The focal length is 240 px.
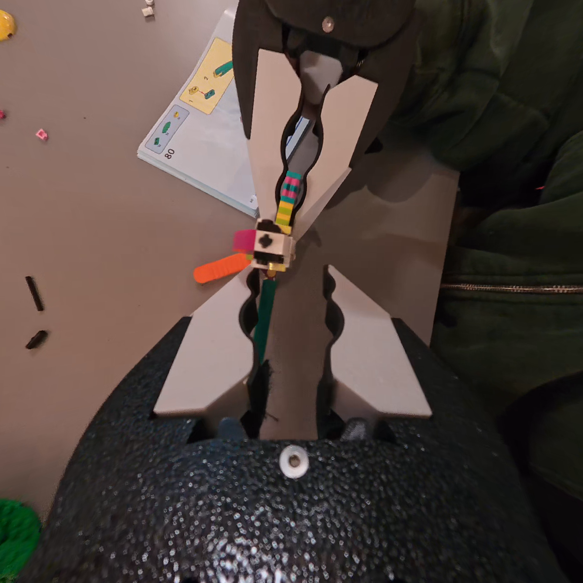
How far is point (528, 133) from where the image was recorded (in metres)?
0.222

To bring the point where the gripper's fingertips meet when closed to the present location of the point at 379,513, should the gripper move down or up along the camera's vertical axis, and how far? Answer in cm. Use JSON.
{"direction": "down", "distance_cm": 5.4}

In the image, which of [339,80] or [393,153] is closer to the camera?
[339,80]

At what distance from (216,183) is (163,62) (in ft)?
0.465

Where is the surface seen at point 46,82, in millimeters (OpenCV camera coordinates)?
(-235, -200, 234)

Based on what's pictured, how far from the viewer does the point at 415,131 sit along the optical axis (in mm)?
264

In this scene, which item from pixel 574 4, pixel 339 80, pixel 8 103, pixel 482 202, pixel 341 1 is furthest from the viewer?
pixel 482 202

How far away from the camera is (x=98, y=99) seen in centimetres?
23.7

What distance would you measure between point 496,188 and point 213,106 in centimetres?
32.8

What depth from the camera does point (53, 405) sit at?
0.658 feet

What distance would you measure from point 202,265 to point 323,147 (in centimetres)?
14.5

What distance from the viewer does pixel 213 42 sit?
249 mm

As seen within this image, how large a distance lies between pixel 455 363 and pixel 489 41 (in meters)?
0.256

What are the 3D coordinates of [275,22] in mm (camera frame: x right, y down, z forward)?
(-8, -133, 121)

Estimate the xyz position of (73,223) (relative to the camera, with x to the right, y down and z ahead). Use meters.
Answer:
(-0.196, -0.061, 0.221)

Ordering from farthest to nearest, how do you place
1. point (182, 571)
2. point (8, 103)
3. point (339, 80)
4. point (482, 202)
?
point (482, 202) → point (8, 103) → point (339, 80) → point (182, 571)

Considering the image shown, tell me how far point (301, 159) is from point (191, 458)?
0.262 metres

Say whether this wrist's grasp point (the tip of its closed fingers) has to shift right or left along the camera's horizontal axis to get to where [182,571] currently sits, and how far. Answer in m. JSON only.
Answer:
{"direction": "left", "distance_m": 0.017}

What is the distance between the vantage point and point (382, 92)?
0.130 metres

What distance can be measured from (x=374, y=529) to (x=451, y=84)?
29.3cm

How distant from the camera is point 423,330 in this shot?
0.237 metres

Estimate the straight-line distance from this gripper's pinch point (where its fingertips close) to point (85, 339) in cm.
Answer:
19.4

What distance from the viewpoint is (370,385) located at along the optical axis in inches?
2.72

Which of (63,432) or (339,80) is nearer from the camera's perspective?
(339,80)

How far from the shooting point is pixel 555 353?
6.60 inches

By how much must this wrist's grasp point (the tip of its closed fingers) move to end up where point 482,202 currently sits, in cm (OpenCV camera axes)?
(24.2, -9.8, 15.8)

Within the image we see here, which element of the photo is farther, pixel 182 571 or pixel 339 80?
pixel 339 80
